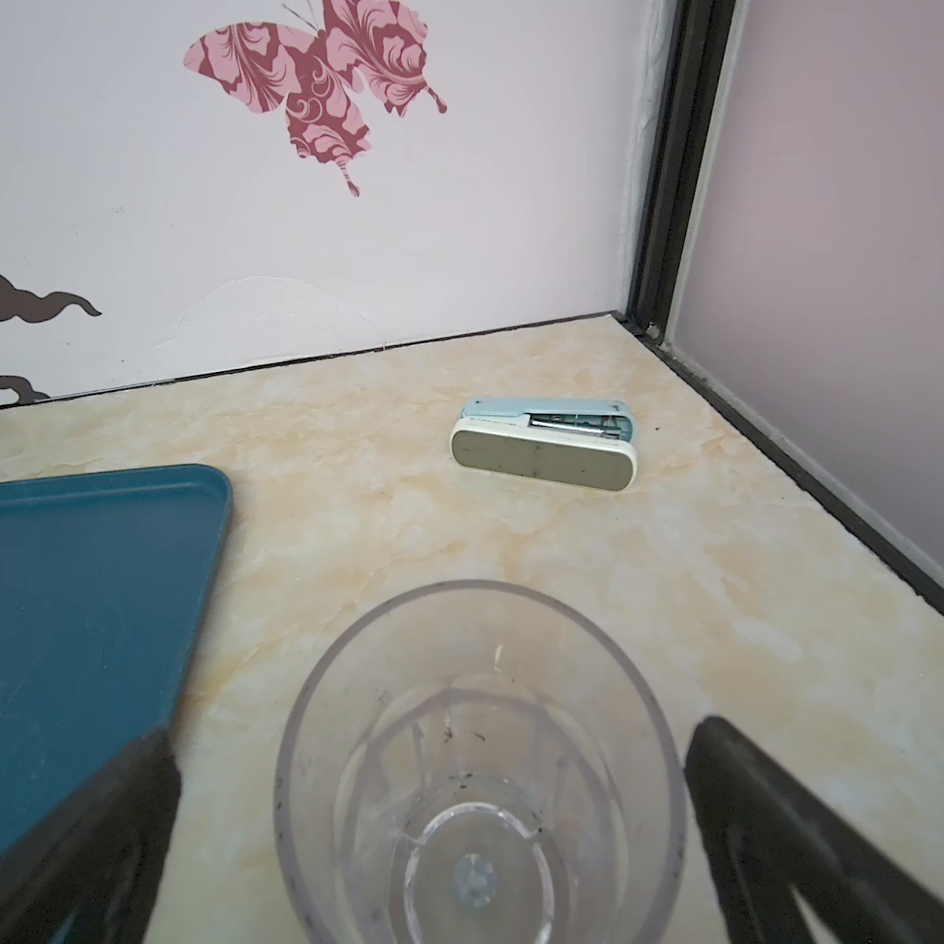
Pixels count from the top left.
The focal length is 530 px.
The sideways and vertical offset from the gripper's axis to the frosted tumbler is 1.6 cm right and 9.8 cm down.
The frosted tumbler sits 19.3 cm from the camera.
